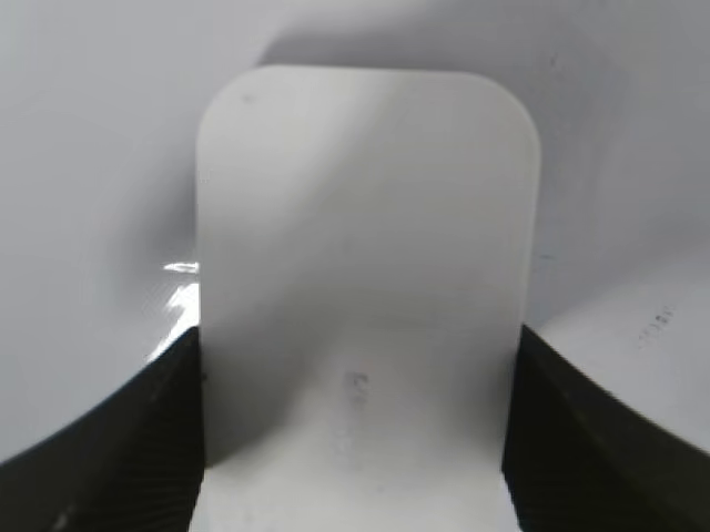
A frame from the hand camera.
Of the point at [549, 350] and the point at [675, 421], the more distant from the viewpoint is the point at [675, 421].
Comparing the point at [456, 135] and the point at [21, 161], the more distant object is the point at [21, 161].
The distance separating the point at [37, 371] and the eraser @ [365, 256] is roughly 11.2 centimetres.
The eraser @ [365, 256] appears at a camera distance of 10.1 centimetres.
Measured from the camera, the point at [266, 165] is 9.8 centimetres away.
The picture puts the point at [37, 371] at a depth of 15.5 centimetres.
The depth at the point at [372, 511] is 11.1 centimetres.
